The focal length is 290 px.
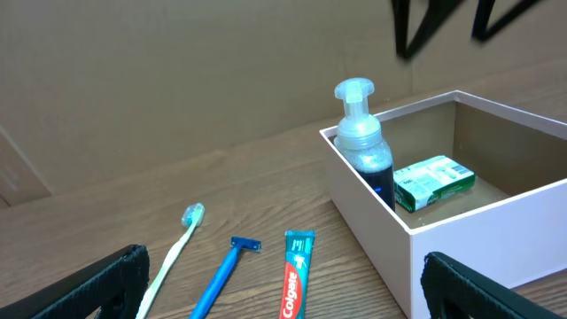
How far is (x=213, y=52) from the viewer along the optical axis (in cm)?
52.2

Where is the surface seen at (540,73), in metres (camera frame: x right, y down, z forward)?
(0.537, -0.184, 0.598)

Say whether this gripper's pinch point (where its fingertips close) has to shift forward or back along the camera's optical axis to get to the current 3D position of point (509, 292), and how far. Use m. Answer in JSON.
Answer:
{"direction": "back", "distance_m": 0.030}

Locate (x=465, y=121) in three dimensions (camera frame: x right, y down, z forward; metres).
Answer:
(0.228, -0.049, 0.360)

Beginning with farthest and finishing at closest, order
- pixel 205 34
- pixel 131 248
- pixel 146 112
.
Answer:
pixel 146 112 > pixel 205 34 > pixel 131 248

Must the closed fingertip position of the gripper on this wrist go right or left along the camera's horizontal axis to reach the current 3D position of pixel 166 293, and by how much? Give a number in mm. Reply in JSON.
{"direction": "left", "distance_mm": 129}

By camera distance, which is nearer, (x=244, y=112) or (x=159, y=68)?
(x=159, y=68)

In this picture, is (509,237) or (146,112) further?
(146,112)

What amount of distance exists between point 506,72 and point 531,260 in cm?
58.7

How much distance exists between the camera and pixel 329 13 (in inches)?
20.82

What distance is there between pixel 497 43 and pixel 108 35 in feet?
2.53

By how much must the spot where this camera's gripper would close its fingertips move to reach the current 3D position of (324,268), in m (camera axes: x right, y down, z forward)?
(0.042, 0.078, 0.205)

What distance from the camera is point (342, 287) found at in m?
0.28

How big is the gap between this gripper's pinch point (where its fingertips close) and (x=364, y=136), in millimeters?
196

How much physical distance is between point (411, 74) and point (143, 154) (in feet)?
1.94

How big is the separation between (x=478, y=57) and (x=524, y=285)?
1.824ft

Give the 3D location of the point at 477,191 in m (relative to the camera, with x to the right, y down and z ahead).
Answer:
(0.232, 0.037, 0.343)

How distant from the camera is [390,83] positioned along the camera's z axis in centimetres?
61.5

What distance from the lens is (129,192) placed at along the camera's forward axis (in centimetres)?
54.0

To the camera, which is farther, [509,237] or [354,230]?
[354,230]

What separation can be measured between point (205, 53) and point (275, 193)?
29.0cm

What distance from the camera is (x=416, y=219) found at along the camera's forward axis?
32.6cm

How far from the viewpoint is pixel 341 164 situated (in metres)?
0.29

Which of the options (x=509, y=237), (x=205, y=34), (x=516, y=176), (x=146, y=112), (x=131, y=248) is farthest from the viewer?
(x=146, y=112)

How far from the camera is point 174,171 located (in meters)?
0.58

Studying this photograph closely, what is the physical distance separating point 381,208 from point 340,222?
14.2 centimetres

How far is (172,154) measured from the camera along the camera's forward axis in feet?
1.97
